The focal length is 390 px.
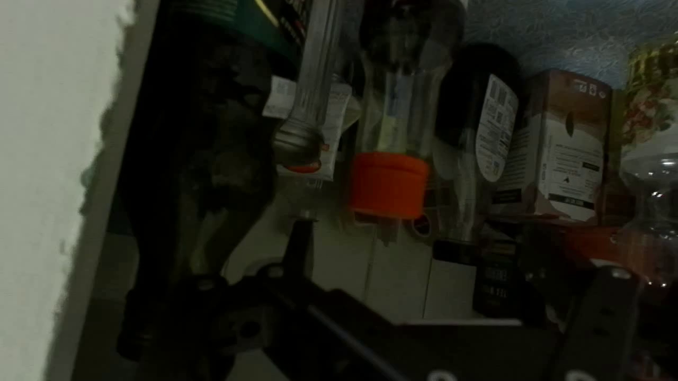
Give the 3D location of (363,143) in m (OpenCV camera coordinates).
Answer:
(0.009, -0.020, 0.161)

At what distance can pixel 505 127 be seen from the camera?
0.34 m

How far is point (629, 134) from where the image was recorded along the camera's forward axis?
0.28m

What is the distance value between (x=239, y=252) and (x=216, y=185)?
0.877 ft

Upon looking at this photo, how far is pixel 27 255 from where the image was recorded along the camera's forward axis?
3.48 inches

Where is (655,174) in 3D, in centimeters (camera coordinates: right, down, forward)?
(20.9, -1.1, 25.9)

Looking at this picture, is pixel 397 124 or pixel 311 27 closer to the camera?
pixel 397 124

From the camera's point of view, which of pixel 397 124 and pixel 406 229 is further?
pixel 406 229

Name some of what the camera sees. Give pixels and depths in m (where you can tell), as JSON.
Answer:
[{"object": "carton", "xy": [556, 148], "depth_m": 0.334}, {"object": "grey-lidded glass shaker", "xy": [299, 139]}, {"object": "soy sauce bottle", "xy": [389, 186], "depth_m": 0.150}, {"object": "bottom shelf", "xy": [556, 37], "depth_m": 0.298}, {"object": "big dark bottle", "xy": [212, 106], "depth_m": 0.147}, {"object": "black-capped bottle", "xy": [471, 143], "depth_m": 0.312}]

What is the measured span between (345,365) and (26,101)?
94 millimetres

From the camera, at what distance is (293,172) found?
0.32 m

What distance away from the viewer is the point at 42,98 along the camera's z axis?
0.09 m

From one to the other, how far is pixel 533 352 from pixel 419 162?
0.08 m

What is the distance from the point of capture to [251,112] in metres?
0.15

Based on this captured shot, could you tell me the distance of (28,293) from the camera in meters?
0.09

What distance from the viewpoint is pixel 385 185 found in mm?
150

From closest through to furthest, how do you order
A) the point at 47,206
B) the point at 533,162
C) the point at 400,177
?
the point at 47,206 < the point at 400,177 < the point at 533,162

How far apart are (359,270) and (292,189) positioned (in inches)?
4.88
